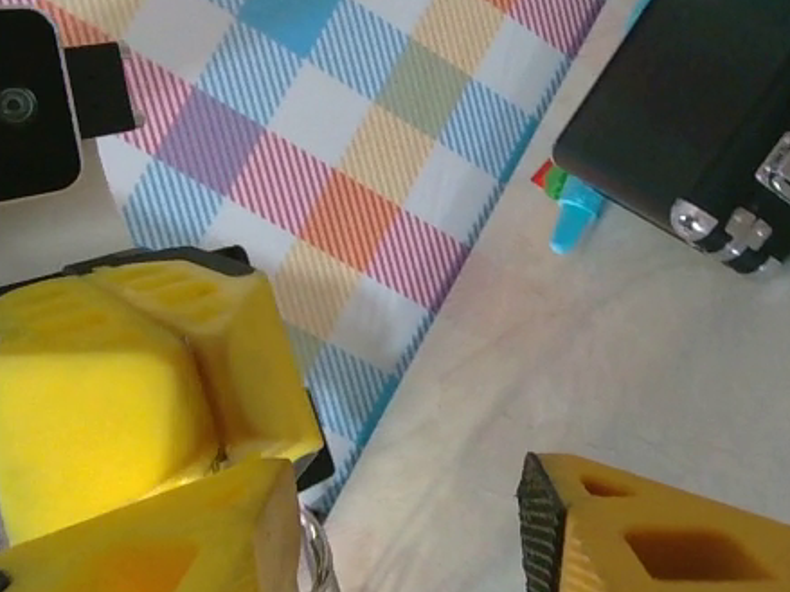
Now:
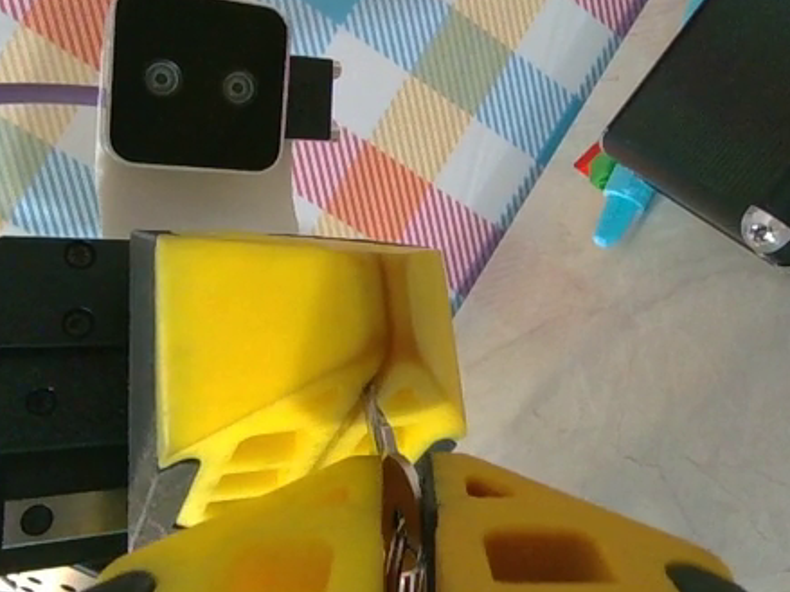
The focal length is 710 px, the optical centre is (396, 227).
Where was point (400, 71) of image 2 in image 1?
[364, 100]
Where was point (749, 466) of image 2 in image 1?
[694, 439]
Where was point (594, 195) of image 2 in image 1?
[550, 206]
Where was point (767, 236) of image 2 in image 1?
[694, 226]
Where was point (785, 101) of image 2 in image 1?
[705, 105]
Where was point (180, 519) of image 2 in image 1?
moved
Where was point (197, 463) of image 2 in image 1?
moved
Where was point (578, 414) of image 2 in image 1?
[543, 411]
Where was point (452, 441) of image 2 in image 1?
moved
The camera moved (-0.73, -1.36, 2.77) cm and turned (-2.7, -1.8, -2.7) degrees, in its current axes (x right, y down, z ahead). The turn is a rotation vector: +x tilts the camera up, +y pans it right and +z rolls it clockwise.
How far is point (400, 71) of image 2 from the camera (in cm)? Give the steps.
Match in image 1: (364, 100)
Lens distortion: small
With the camera's turn undone = (364, 100) rotated by (2.7, 1.8, 2.7) degrees = (393, 64)
Parallax in x = 393 - 400 = -7 px, too small to triangulate
Depth by eye ≈ 76.8 cm
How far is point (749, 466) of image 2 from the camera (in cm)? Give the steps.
Match in image 1: (694, 439)
Lens distortion: small
With the camera's turn undone = (694, 439) rotated by (2.7, 1.8, 2.7) degrees = (707, 420)
Parallax in y = 420 - 466 = -46 px
Pixels from centre = 420 - 227 = 193 px
Depth = (focal length × move down - pixels from centre × move ahead) / parallax = (710 × (-1.36) - 193 × 2.77) / (-46) = (-965.6 - 534.61) / (-46) = -1500.21 / (-46) = 32.6 cm
